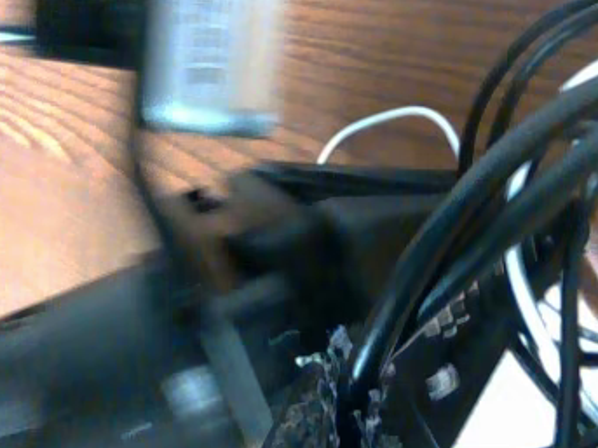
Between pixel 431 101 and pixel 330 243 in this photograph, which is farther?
pixel 431 101

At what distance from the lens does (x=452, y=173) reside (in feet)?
0.643

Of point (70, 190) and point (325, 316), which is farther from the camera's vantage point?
point (70, 190)

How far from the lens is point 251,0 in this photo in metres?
0.116

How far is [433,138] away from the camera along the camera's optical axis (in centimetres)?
21.6

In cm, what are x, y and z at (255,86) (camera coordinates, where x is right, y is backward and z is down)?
(-0.9, -12.1, -2.9)

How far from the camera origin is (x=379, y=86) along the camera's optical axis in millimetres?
231

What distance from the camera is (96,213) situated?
0.380 metres

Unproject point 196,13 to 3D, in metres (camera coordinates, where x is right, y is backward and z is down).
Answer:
(-0.020, -0.113, -0.042)

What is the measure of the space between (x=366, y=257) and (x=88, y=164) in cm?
30.8

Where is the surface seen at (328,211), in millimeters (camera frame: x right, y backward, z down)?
(7, -130, -3)

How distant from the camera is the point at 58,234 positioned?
1.365 feet

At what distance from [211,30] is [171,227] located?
0.149ft

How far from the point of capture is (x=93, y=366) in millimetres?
124

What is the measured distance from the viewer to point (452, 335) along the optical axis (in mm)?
141

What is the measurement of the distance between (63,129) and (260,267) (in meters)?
0.325

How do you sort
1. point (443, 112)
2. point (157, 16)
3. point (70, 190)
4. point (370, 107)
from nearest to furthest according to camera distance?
1. point (157, 16)
2. point (443, 112)
3. point (370, 107)
4. point (70, 190)

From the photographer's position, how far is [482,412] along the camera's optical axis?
21.2cm

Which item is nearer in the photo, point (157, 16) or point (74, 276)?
point (157, 16)

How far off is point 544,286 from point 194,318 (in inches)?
4.02

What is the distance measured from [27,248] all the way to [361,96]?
327mm

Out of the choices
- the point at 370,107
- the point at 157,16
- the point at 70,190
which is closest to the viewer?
the point at 157,16

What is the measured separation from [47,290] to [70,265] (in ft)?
0.140
